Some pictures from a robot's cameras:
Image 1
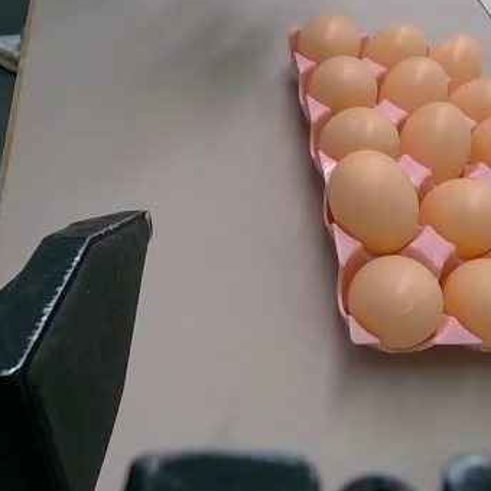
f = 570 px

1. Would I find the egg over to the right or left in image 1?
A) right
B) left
A
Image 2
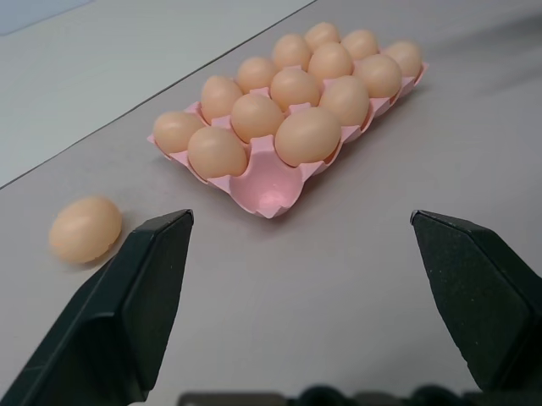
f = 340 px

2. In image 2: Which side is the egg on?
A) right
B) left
B
